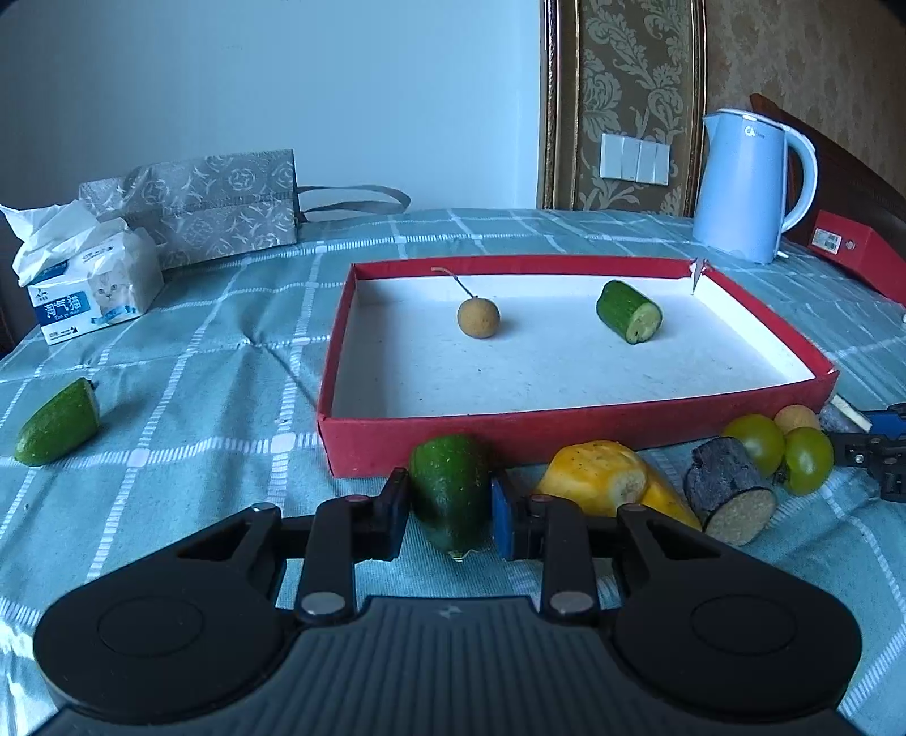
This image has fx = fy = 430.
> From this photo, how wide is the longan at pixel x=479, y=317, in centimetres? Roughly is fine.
I'd say 3 centimetres.
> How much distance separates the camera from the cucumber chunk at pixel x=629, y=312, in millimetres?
The depth is 264 millimetres.
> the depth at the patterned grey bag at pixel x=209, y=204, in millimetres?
408 millimetres or so.
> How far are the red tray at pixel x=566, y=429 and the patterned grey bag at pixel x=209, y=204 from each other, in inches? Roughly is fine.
They're about 18 inches apart.
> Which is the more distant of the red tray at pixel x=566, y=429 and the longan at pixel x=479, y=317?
That would be the longan.
